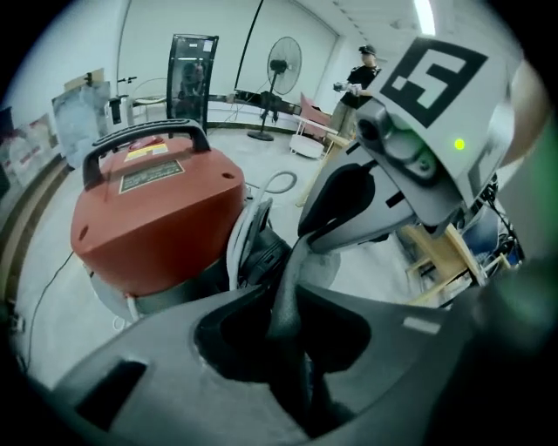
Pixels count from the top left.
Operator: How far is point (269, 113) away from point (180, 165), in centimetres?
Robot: 268.6 centimetres
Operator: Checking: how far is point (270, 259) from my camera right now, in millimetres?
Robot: 118 millimetres
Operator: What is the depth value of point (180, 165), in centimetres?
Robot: 10.6 centimetres
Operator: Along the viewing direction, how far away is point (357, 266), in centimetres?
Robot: 65.8 centimetres
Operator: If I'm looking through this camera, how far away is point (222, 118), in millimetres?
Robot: 1690 millimetres
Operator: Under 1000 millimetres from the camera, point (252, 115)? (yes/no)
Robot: no
